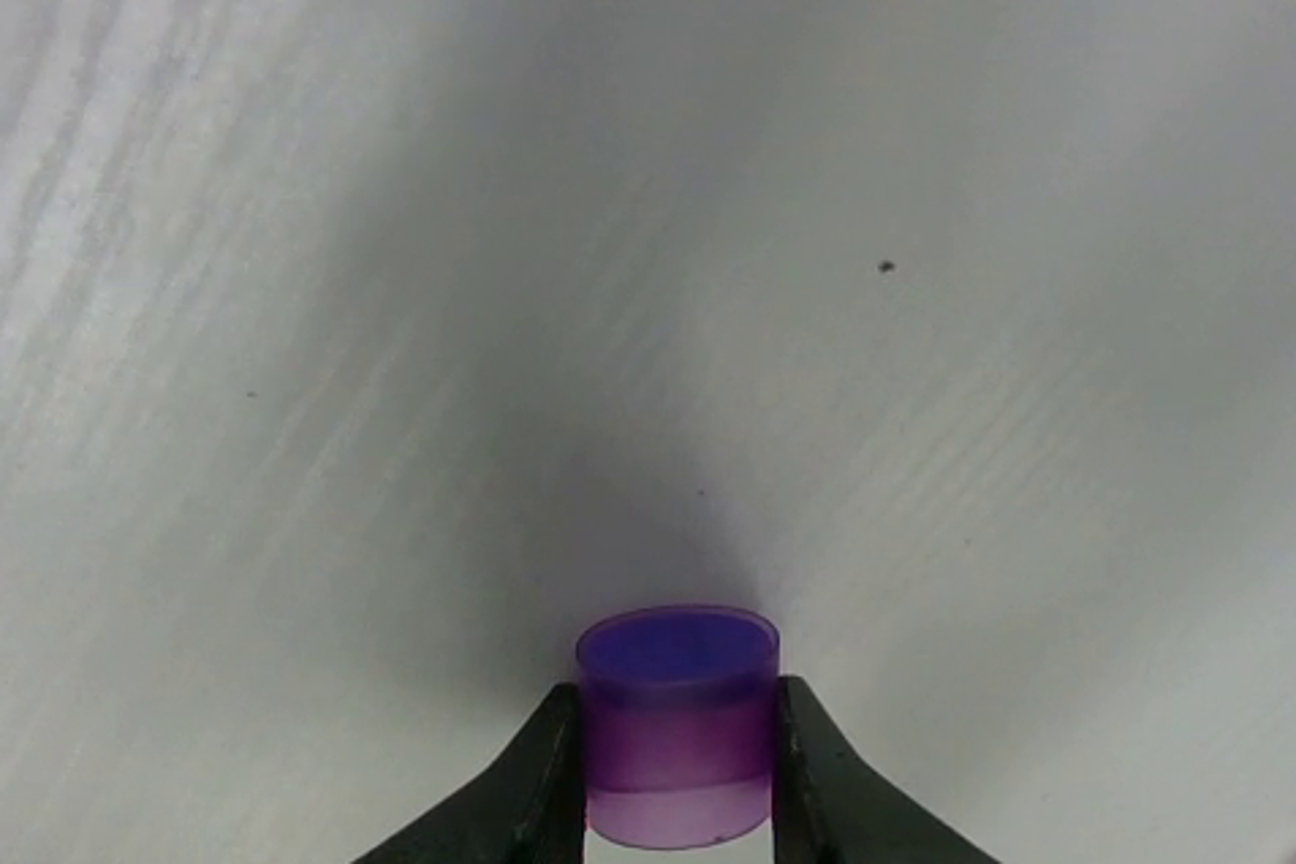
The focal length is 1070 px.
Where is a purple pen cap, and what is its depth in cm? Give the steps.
Pixel: (675, 675)
Endpoints: (677, 607), (677, 849)
Span in pixels = 849 - 607 = 242 px
Real span ≈ 3.2 cm
Depth = focal length · real span / span in pixels = 1070 · 3.2 / 242 = 14.1 cm
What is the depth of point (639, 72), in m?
0.111
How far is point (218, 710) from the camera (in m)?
0.140
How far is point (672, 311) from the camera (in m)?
0.125
